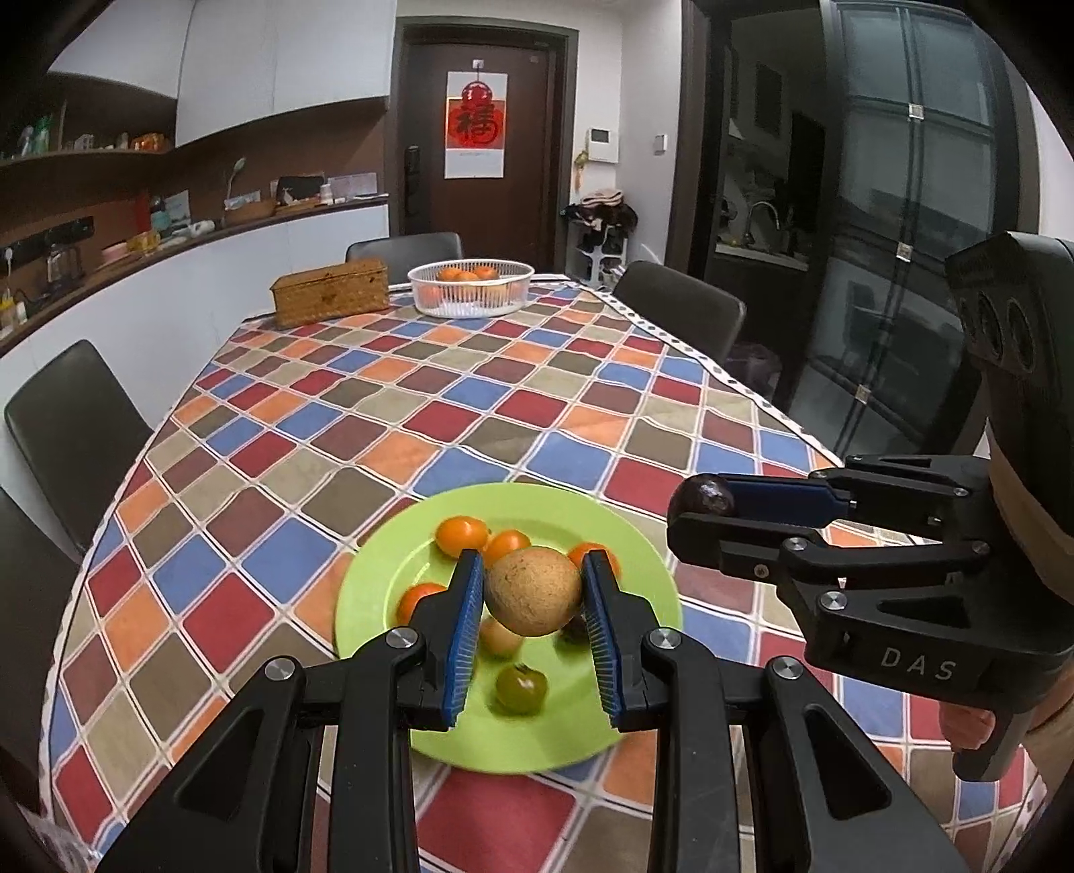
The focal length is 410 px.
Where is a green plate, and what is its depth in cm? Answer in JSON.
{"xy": [572, 728], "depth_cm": 18.2}
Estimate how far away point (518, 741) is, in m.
0.175
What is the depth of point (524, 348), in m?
0.621
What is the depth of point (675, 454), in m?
0.410
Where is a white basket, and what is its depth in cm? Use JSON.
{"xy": [482, 298], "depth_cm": 74.1}
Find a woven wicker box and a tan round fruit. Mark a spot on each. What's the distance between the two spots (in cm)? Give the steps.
Woven wicker box: pixel (344, 289), depth ≈ 73.6 cm
Tan round fruit: pixel (535, 586), depth ≈ 11.1 cm
Difference in the image plane ≈ 53.9 cm
Depth difference = 73.6 − 11.1 = 62.5 cm
Total distance = √(difference in the image plane² + depth difference²) = √(53.9² + 62.5²) = 82.5 cm
